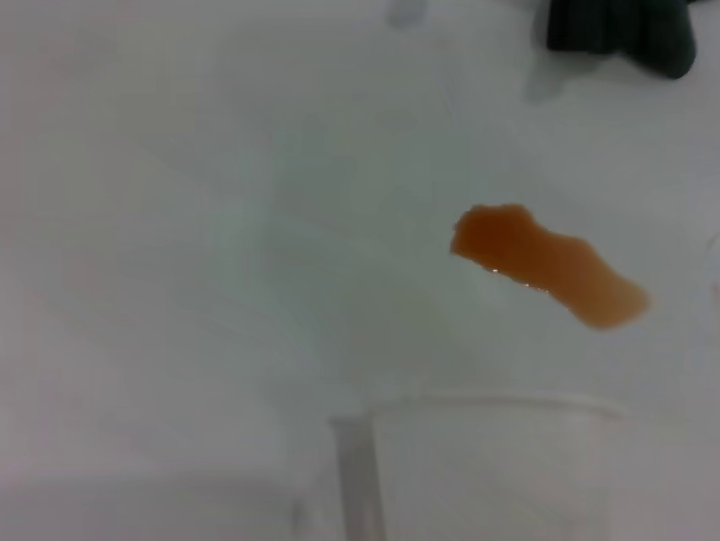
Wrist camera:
Is point <512, 46> in front of point <17, 211>, as seen from the camera? True or false?
false
Point <512, 46> from point <412, 123>, distance in centimetres?
6.4 centimeters
How far is point <585, 507> from where the picture was taken in centimetres?
25.3 centimeters
Estimate depth: point <594, 25>. (Unit: centimetres)
32.0 centimeters
How far is point <714, 390> located from point <585, 507> in centimetres?
6.8 centimeters
Compute the depth of point <412, 123> in camera coordinates. (Unit: centimetres)
31.3 centimeters
